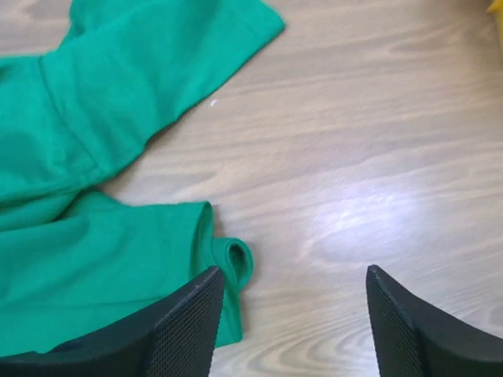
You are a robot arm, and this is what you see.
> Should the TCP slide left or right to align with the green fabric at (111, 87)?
Should be left.
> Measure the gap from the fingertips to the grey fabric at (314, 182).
I can't tell, because I don't see any grey fabric.
